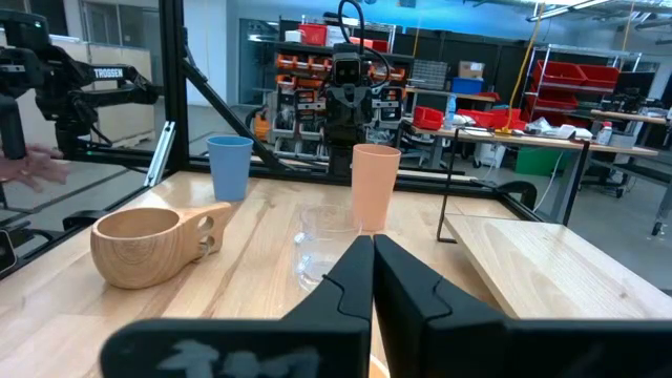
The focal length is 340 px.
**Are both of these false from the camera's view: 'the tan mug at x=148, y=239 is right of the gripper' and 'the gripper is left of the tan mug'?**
yes

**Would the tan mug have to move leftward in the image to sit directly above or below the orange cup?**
no

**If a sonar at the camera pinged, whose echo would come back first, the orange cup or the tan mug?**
the tan mug

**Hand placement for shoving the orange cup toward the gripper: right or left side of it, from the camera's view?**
right

